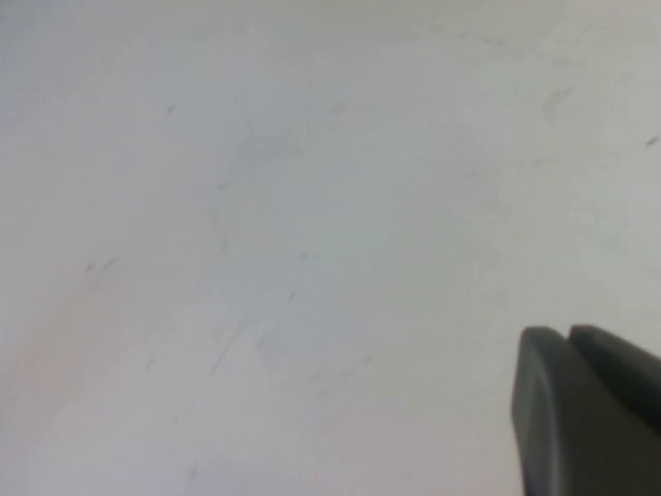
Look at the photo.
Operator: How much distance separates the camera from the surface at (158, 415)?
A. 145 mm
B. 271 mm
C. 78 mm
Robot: B
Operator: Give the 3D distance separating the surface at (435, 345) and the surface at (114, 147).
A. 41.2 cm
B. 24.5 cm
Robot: B
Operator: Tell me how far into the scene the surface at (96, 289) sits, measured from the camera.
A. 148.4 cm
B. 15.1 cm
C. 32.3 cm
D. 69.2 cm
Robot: C
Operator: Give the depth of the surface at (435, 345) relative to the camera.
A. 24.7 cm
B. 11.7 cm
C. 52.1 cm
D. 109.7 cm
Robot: A
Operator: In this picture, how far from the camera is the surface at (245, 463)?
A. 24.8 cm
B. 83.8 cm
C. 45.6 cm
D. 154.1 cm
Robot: A
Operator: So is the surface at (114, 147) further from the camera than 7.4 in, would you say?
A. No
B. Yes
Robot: B
